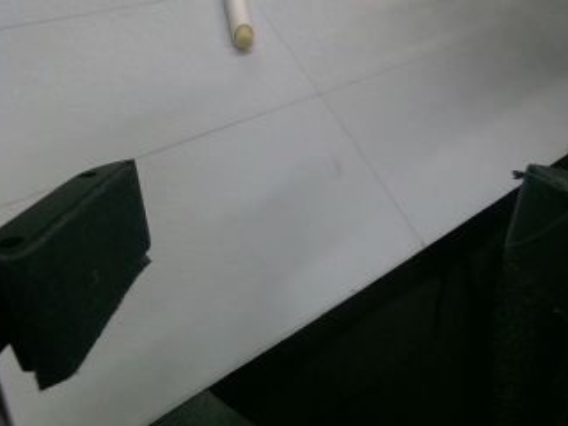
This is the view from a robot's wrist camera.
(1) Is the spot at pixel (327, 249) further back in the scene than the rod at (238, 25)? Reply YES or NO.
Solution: NO
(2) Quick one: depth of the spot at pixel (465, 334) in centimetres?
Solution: 25.1 centimetres
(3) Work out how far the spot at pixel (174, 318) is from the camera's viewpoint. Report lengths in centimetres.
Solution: 16.2 centimetres
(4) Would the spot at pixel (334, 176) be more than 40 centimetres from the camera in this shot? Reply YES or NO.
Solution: NO
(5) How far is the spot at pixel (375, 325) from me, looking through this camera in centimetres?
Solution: 24.0 centimetres
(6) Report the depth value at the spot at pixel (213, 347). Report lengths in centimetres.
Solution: 16.1 centimetres
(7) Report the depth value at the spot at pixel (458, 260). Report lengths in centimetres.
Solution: 27.4 centimetres
